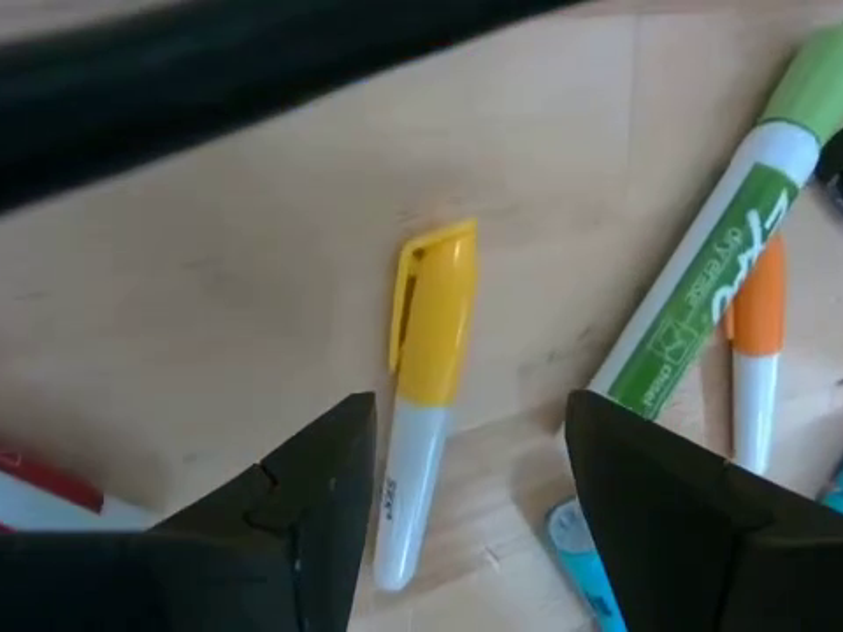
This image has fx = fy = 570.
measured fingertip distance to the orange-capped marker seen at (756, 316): 0.094 m.
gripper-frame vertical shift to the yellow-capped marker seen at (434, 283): 0.025 m up.
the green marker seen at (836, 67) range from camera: 0.127 m.
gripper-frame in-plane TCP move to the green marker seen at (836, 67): 0.083 m right, then 0.066 m up.
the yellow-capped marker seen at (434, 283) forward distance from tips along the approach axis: 0.010 m.
